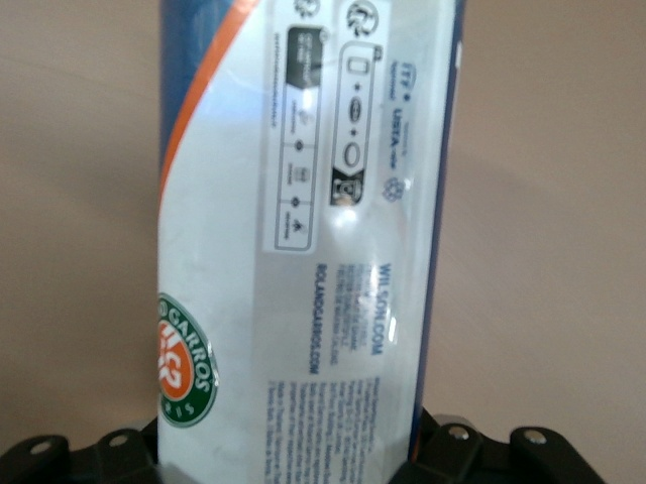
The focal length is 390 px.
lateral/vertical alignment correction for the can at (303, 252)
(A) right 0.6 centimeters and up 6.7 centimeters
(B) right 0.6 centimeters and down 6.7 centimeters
(A) right 0.6 centimeters and up 6.7 centimeters
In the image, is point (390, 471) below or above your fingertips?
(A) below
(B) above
(A) below
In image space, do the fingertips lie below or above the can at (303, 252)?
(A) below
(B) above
(A) below
